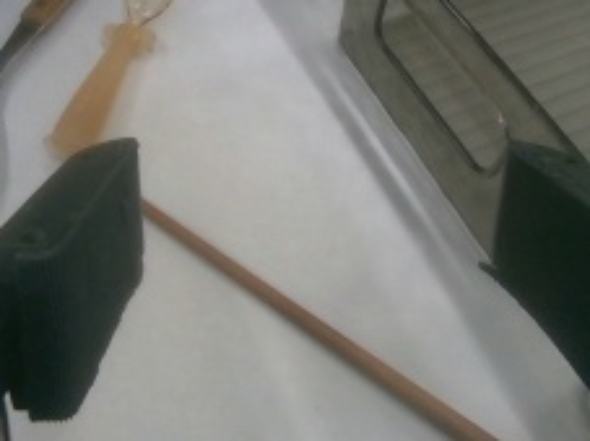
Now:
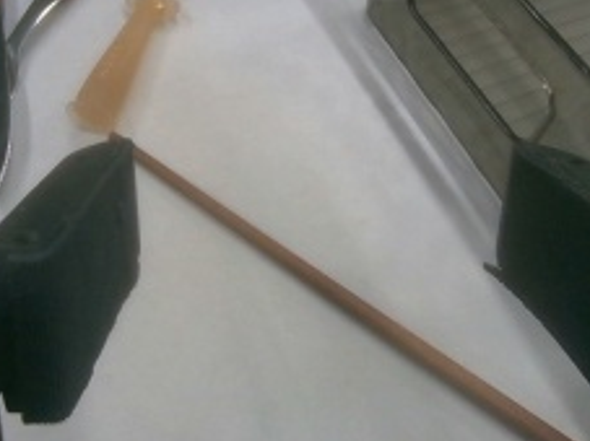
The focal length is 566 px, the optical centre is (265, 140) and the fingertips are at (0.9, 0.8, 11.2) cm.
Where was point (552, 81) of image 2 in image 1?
[506, 114]
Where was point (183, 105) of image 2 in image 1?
[159, 135]
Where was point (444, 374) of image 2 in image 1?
[409, 399]
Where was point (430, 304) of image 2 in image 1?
[399, 329]
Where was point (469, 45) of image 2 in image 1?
[436, 73]
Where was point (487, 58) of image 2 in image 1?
[454, 85]
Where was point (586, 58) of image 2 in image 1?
[539, 89]
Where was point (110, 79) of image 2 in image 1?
[87, 111]
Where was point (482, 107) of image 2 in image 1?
[445, 136]
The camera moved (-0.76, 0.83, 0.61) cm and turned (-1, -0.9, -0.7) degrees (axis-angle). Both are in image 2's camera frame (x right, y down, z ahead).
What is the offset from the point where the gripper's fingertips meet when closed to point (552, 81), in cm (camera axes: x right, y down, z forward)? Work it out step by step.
Match in image 1: (506, 114)
Lens distortion: small
Without the rotation = (506, 114) rotated by (1, 0.9, 0.7) degrees = (517, 107)
Shift in x = 517 - 552 = -35 px
Pixels from centre = 517 - 265 = 252 px
Depth = (focal length * move right - pixels from centre * move ahead) / shift = (566 * (-0.76) - 252 * 0.61) / (-35) = (-430.16 - 153.72) / (-35) = -583.88 / (-35) = 16.7 cm
Right of the camera = (x - centre x) * depth / focal length = (552 - 265) * 16.7 / 566 = 8.5 cm
Down from the camera = (y - centre y) * depth / focal length = (81 - 140) * 16.7 / 566 = -1.7 cm
From the fingertips = (right, down, depth) - fingertips = (8.5, -1.7, 16.7) - (0.9, 0.8, 11.2) = (7.6, -2.5, 5.5) cm
Between the fingers? no
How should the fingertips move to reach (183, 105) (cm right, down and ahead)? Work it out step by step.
Match in image 1: (159, 135)
Lens distortion: small
Without the rotation = (159, 135) rotated by (1, 0.9, 0.7) degrees = (168, 124)
Shift in y = 124 - 105 = 19 px
Pixels from centre = 124 - 140 = -16 px
Depth = (focal length * move down - pixels from centre * move ahead) / shift = (566 * 0.83 - (-16) * 0.61) / 19 = (469.78 - (-9.76)) / 19 = 479.54 / 19 = 25.2 cm
Right of the camera = (x - centre x) * depth / focal length = (183 - 265) * 25.2 / 566 = -3.7 cm
Down from the camera = (y - centre y) * depth / focal length = (105 - 140) * 25.2 / 566 = -1.6 cm
From the fingertips = (right, down, depth) - fingertips = (-3.7, -1.6, 25.2) - (0.9, 0.8, 11.2) = (-4.6, -2.4, 14.0) cm
Between the fingers? no
